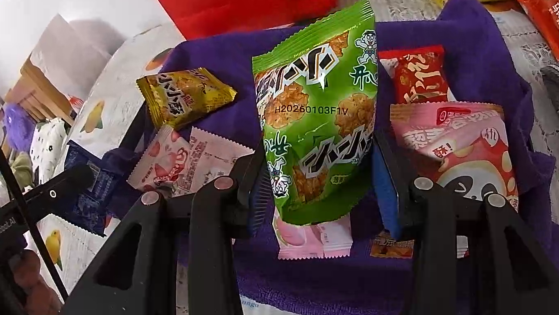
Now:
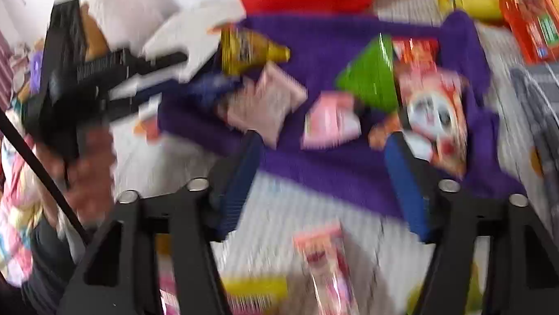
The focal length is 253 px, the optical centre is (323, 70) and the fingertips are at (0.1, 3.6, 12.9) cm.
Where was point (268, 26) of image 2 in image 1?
[206, 57]
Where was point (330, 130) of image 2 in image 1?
[308, 239]
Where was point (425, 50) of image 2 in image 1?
[428, 63]
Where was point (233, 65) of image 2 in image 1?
[166, 122]
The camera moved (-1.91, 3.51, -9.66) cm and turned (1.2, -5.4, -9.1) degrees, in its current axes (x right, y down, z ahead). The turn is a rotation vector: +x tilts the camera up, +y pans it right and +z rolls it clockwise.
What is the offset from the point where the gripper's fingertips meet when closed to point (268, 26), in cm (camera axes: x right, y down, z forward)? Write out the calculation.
Same point in image 1: (206, 57)
Lens distortion: too large to triangulate
Depth by eye ≈ 36.5 cm
Right of the camera ≈ -8.2 cm
Down from the camera ≈ -6.4 cm
Offset = (right, down, depth) − fingertips = (-8.2, -6.4, 36.5) − (0.1, 3.6, 12.9) = (-8.3, -10.0, 23.6) cm
If I closed now, would that point be between the fingertips? no
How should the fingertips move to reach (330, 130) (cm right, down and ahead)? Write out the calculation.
Same point in image 1: (308, 239)
Lens distortion: too large to triangulate
Depth by eye ≈ 20.7 cm
Right of the camera = (x − centre x) × depth / focal length = (330 − 323) × 20.7 / 253 = 0.6 cm
Down from the camera = (y − centre y) × depth / focal length = (130 − 70) × 20.7 / 253 = 4.9 cm
Offset = (right, down, depth) − fingertips = (0.6, 4.9, 20.7) − (0.1, 3.6, 12.9) = (0.5, 1.3, 7.8) cm
If I closed now, would that point be between the fingertips? no
